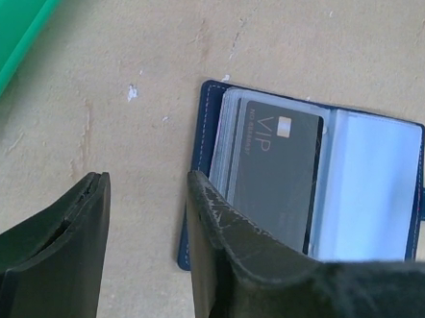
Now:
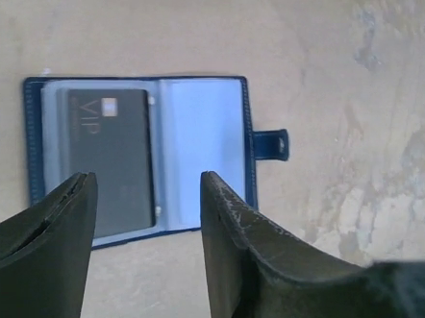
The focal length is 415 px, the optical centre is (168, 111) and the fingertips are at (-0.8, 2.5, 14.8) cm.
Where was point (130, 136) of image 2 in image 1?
[298, 162]
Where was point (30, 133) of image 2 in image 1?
[201, 136]
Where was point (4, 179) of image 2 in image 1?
[166, 177]
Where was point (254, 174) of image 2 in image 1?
[416, 235]
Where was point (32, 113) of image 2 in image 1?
[207, 117]
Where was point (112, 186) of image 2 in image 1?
[270, 211]
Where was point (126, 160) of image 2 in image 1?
[290, 186]
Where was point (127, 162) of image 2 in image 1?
[290, 189]
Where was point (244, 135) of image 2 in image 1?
[415, 190]
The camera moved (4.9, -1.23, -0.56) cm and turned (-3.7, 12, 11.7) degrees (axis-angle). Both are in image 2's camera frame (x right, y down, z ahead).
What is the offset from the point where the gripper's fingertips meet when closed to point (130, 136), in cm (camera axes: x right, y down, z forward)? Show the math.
Match in image 1: (298, 162)
Lens distortion: small
With the camera's turn undone = (298, 162) rotated by (3.7, -12, -11.7) degrees = (212, 116)
Parallax in x = 212 - 130 = 82 px
Pixels from centre = 212 - 168 = 44 px
Depth = (focal length * move right - pixels from centre * move ahead) / parallax = (415 * 4.9 - 44 * (-0.56)) / 82 = (2033.5 - (-24.64)) / 82 = 2058.14 / 82 = 25.1 cm
Right of the camera = (x - centre x) * depth / focal length = (130 - 168) * 25.1 / 415 = -2.3 cm
Down from the camera = (y - centre y) * depth / focal length = (136 - 111) * 25.1 / 415 = 1.5 cm
Offset = (right, down, depth) - fingertips = (-2.3, 1.5, 25.1) - (-0.8, 2.5, 14.8) = (-1.5, -1.0, 10.3) cm
Between the fingers? no
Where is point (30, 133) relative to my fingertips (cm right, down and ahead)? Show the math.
Match in image 1: (201, 136)
Lens distortion: small
With the camera's turn undone = (201, 136) rotated by (3.7, -12, -11.7) degrees = (116, 111)
Parallax in x = 116 - 30 = 86 px
Pixels from centre = 116 - 168 = -52 px
Depth = (focal length * move right - pixels from centre * move ahead) / parallax = (415 * 4.9 - (-52) * (-0.56)) / 86 = (2033.5 - 29.12) / 86 = 2004.38 / 86 = 23.3 cm
Right of the camera = (x - centre x) * depth / focal length = (30 - 168) * 23.3 / 415 = -7.7 cm
Down from the camera = (y - centre y) * depth / focal length = (133 - 111) * 23.3 / 415 = 1.2 cm
Offset = (right, down, depth) - fingertips = (-7.7, 1.2, 23.3) - (-0.8, 2.5, 14.8) = (-6.9, -1.3, 8.5) cm
Between the fingers? no
